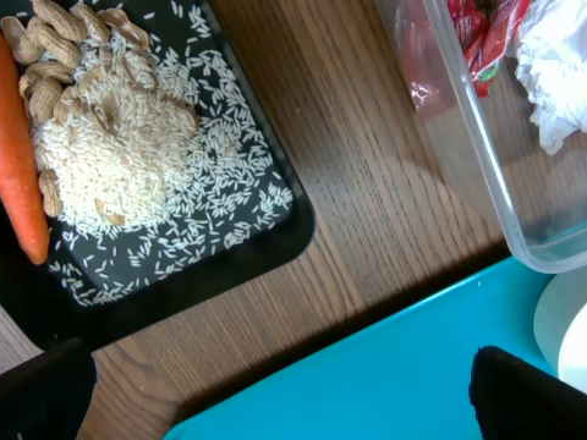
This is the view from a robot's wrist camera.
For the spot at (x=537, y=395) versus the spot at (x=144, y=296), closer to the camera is the spot at (x=537, y=395).
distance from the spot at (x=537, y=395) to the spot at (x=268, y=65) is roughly 8.2 inches
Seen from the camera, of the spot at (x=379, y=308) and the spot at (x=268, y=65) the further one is the spot at (x=379, y=308).
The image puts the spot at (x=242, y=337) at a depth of 11.3 inches.
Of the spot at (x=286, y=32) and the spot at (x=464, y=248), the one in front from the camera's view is the spot at (x=286, y=32).
